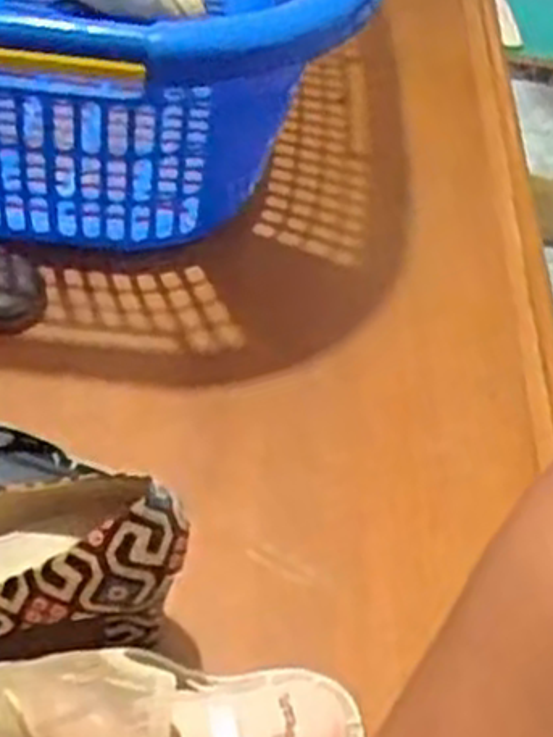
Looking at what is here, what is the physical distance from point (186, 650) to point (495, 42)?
701mm

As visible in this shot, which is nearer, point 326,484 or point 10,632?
point 10,632

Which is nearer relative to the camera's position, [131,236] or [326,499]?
[326,499]

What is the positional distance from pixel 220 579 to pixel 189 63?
0.29m

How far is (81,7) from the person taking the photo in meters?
1.02

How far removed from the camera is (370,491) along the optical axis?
728mm

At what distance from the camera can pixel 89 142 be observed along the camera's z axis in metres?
0.73

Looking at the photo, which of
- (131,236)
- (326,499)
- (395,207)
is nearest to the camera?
(326,499)

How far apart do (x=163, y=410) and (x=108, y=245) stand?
146mm

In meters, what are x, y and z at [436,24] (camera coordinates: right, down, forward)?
(0.157, -0.338, 1.134)

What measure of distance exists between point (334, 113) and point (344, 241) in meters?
0.16

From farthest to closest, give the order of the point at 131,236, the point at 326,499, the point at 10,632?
the point at 131,236, the point at 326,499, the point at 10,632

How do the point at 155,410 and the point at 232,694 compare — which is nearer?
the point at 232,694

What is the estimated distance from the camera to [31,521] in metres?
0.62

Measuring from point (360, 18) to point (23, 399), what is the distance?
313mm

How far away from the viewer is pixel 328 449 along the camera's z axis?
746 mm

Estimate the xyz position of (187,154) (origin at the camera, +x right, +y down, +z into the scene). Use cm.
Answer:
(-5.7, -13.8, 74.1)

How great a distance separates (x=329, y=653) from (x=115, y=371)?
0.23 m

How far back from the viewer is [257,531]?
0.70 meters

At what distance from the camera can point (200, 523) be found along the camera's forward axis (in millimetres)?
696

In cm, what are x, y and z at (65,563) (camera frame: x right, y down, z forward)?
(-10.2, 9.3, 56.2)

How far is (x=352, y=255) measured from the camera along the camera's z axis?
2.840 feet

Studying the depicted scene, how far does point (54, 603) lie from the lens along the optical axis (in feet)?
1.88
